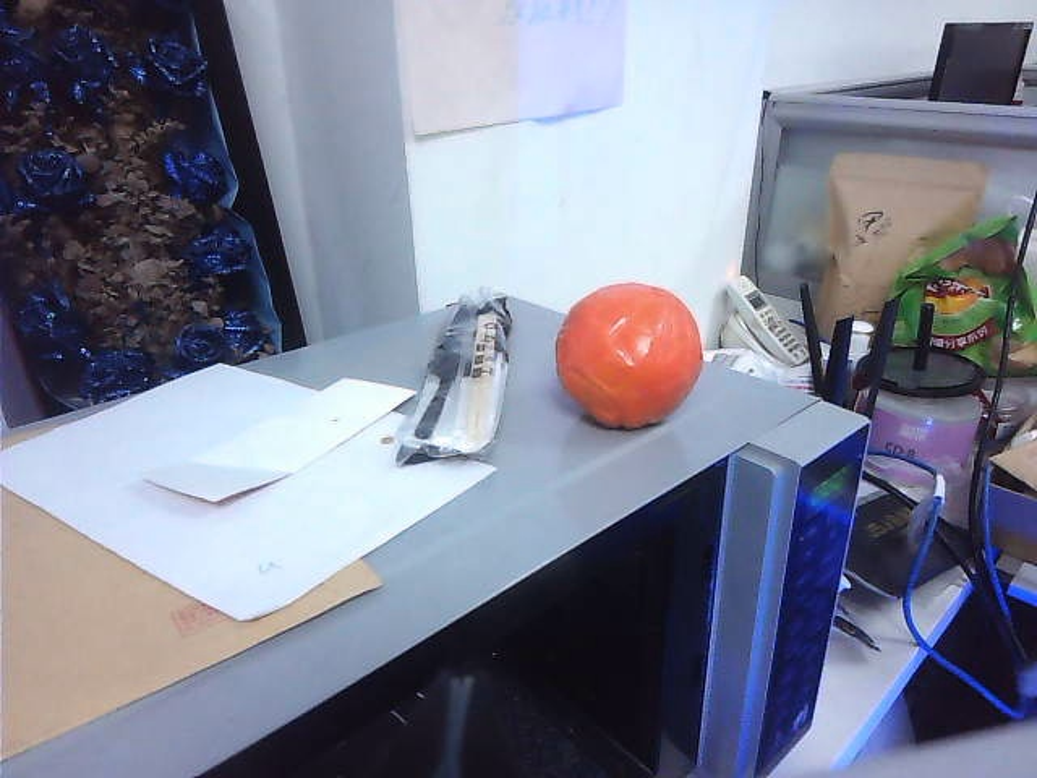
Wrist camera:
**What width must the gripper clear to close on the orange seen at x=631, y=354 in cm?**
7.3 cm

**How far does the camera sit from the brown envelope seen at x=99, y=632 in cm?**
25.5 cm

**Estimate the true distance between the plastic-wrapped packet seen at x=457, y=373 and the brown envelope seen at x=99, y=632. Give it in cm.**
22.4 cm

